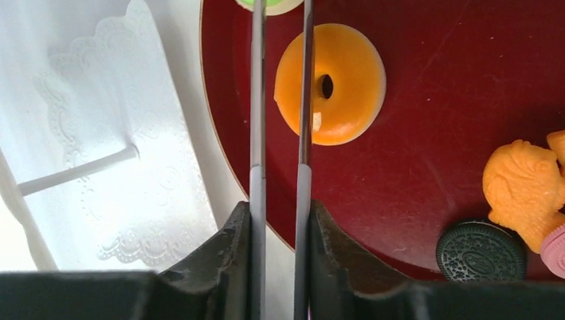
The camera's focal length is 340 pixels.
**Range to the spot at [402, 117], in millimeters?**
Relative to the camera, the spot at [402, 117] sits at a depth of 208 millimeters.

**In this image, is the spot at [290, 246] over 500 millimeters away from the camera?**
Nope.

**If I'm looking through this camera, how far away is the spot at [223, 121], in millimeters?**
The distance between the lens and the spot at [223, 121] is 264 millimeters.

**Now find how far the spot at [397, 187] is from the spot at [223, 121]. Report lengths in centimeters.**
Taking depth into account, the spot at [223, 121] and the spot at [397, 187] are 13.5 centimeters apart.

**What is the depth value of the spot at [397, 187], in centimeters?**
From the viewpoint of this photo, the spot at [397, 187] is 22.1 centimeters away.

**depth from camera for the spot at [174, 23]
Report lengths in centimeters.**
The spot at [174, 23] appears at a camera distance of 29.1 centimeters.

